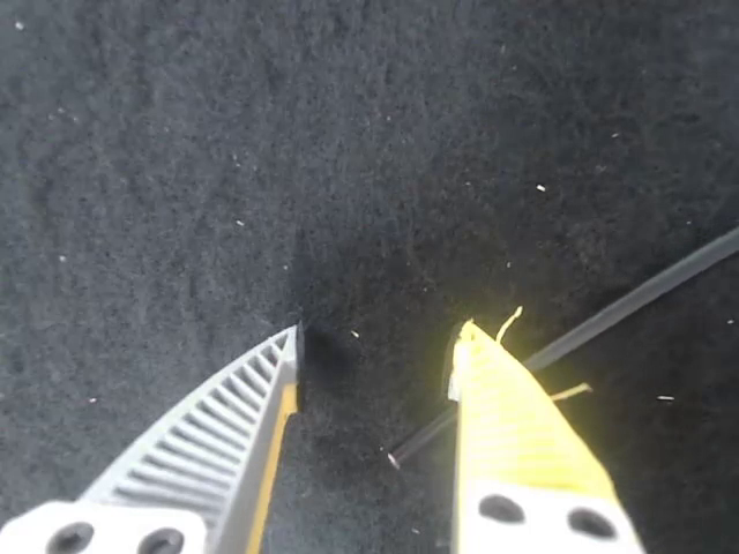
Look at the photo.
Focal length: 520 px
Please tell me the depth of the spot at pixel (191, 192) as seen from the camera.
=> About 4.7 inches from the camera.
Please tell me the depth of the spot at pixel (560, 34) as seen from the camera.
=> About 4.4 inches from the camera.
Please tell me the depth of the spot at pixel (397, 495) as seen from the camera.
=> About 5.1 inches from the camera.
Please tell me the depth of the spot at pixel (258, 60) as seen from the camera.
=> About 4.5 inches from the camera.
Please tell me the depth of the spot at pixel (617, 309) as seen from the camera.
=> About 4.7 inches from the camera.
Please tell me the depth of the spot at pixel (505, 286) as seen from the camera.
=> About 4.7 inches from the camera.
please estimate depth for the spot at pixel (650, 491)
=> Close to 5.0 inches.
